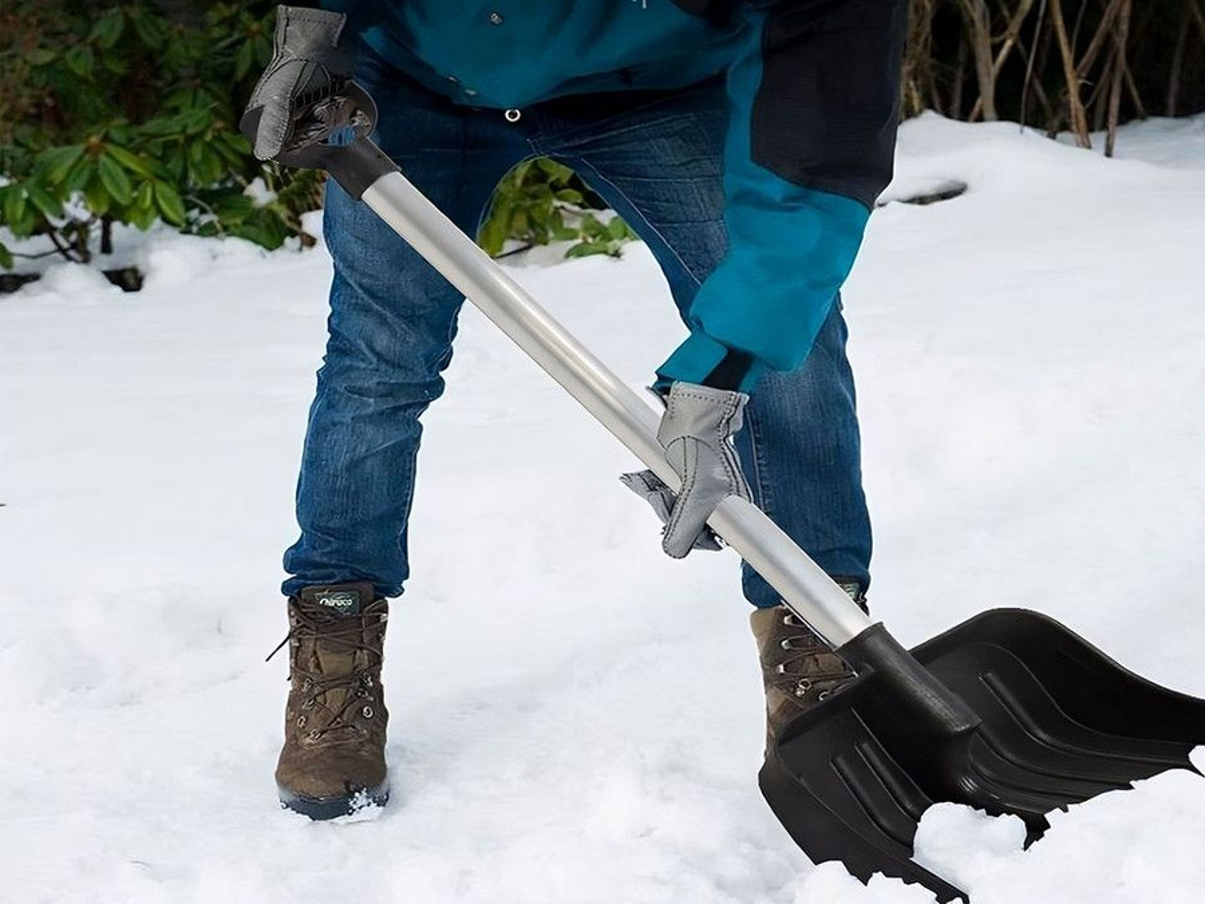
sensor-to-surface at (1054,747) distance (m): 2.7
the hiking boot @ (335,703) z-depth (m): 2.8
range to the aluminum shovel shaft (m): 2.5
straight-line distance the hiking boot @ (335,703) to the blue jeans @ (423,322) (m): 0.4
